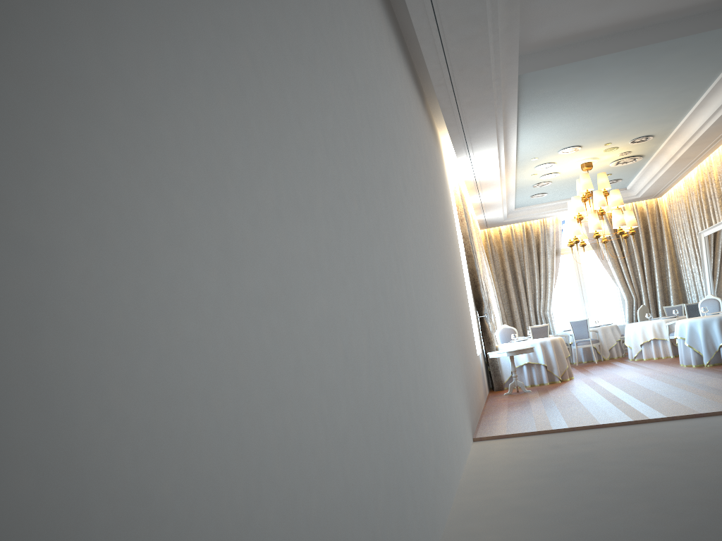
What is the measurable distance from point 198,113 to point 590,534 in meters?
3.20

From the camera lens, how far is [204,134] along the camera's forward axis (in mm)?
1493

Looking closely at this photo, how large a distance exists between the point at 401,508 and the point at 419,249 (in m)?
2.62

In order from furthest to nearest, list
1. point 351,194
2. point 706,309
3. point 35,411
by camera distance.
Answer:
point 706,309 > point 351,194 > point 35,411

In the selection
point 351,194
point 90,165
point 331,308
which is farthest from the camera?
point 351,194

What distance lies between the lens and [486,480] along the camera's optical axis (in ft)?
16.8

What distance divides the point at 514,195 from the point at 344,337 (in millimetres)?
13406

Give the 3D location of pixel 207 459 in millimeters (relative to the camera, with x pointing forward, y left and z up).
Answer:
(1249, 306, -378)

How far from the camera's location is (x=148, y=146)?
4.04 feet

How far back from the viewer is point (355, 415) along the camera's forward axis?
237cm

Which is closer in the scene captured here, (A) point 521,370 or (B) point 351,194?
(B) point 351,194

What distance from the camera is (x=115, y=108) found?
3.74 ft

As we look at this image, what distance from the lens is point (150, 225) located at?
119 centimetres

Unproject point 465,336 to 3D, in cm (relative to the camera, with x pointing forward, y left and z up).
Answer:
(854, -143, -90)

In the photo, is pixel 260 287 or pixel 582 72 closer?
pixel 260 287

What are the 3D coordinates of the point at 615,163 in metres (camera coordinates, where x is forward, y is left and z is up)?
(13.51, -5.51, 2.31)

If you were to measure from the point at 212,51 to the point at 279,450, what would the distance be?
1048 mm

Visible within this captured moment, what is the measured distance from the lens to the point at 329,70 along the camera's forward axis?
9.75 ft

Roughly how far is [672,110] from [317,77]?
9567mm

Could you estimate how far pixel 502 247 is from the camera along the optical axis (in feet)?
59.2

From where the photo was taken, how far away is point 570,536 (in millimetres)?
3507

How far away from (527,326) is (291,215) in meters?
16.4

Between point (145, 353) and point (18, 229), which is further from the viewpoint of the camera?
point (145, 353)
